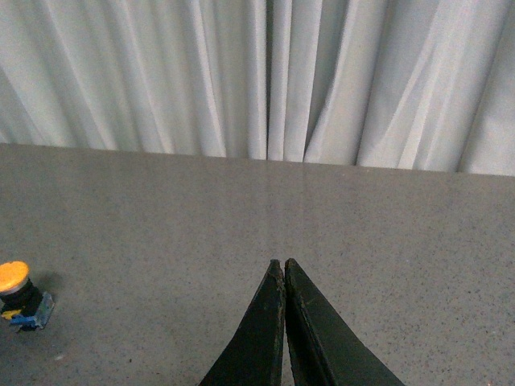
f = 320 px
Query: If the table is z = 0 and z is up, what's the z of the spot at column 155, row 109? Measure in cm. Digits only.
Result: 9.6
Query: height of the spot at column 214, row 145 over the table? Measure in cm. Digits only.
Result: 2.3
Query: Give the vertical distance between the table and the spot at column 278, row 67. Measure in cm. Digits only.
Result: 18.3
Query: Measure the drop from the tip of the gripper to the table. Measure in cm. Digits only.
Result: 21.9
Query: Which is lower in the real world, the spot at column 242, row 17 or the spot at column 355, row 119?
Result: spot at column 355, row 119
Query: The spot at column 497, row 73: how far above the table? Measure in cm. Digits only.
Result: 17.8
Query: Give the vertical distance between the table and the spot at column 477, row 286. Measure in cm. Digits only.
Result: 0.0
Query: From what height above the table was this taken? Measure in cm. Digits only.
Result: 29.3
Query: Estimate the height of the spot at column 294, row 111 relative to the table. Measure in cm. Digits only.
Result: 10.7
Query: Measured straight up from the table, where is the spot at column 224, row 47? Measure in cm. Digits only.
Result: 20.8
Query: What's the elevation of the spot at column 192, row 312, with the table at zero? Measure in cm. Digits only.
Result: 0.0
